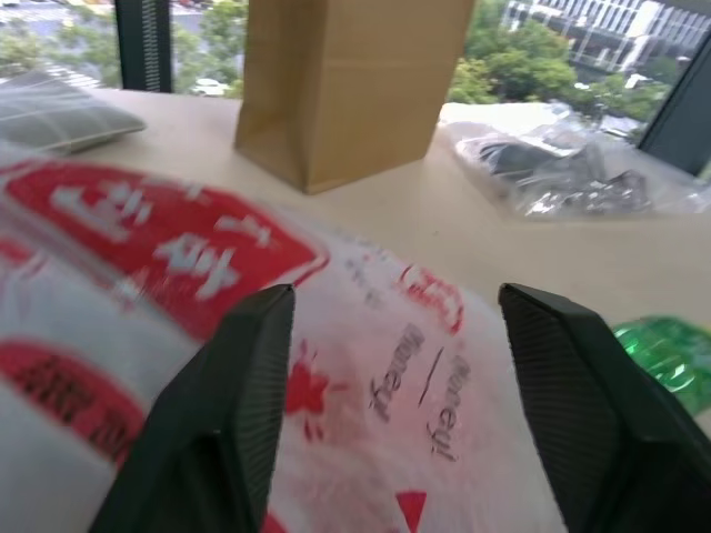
**Question:** How far does the point at (517, 203) lie from the point of view of this shot in centimetres?
**Answer:** 39.5 centimetres

**Question:** How much distance separates the camera from the point at (329, 84) in centimetres?
**Answer:** 30.7 centimetres

**Question:** what depth is the point at (250, 249) at
I need it in centimetres.
**Answer:** 16.3 centimetres

**Question:** How long would a straight line from the point at (422, 478) to the point at (250, 249) be in centimetres?
**Answer:** 9.7 centimetres

